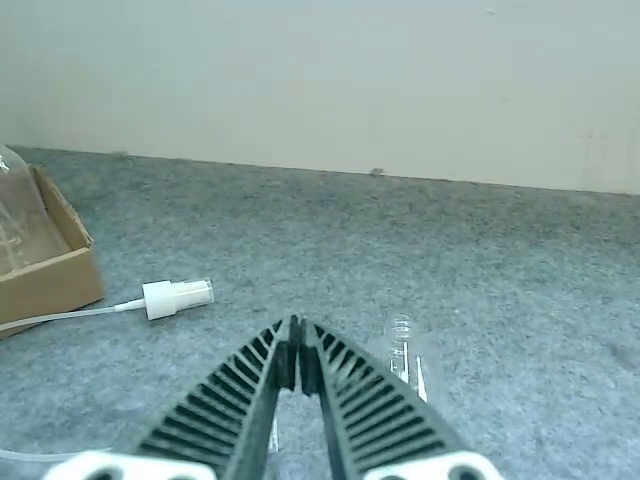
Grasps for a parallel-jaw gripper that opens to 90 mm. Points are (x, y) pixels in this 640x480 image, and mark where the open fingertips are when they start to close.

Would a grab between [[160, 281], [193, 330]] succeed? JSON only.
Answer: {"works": true}

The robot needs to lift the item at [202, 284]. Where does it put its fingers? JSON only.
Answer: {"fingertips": [[159, 278], [194, 332]]}

